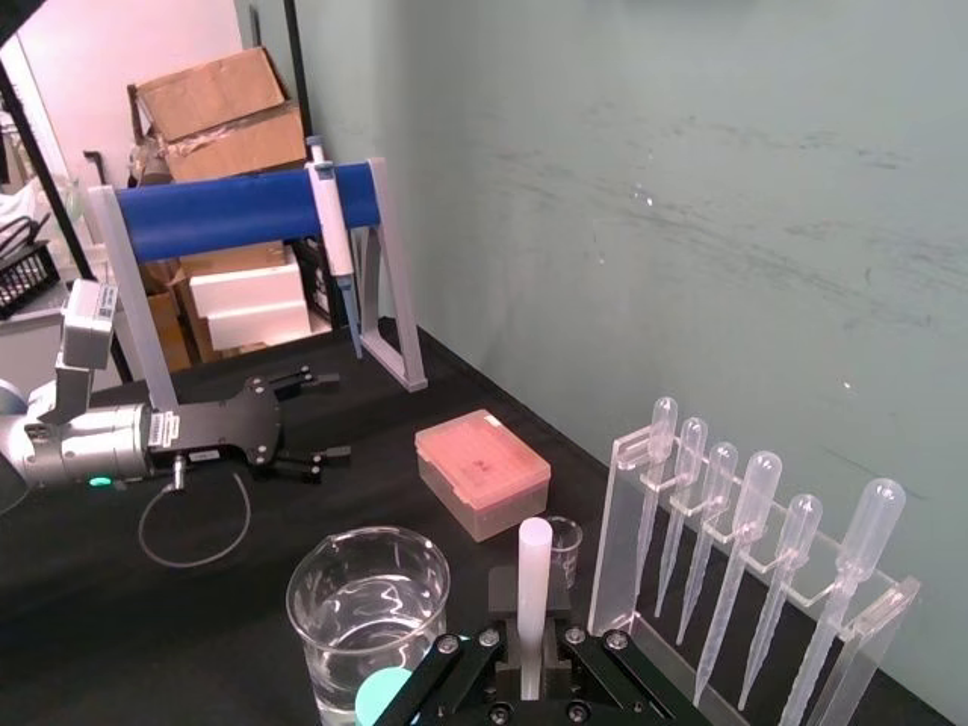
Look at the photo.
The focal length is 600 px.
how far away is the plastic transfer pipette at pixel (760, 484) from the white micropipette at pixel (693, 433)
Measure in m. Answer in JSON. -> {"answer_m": 0.047}
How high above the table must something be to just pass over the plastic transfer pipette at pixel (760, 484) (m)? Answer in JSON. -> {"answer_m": 0.227}
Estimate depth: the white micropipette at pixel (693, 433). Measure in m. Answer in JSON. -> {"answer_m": 0.316}
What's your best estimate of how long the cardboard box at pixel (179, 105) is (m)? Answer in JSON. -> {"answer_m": 0.344}
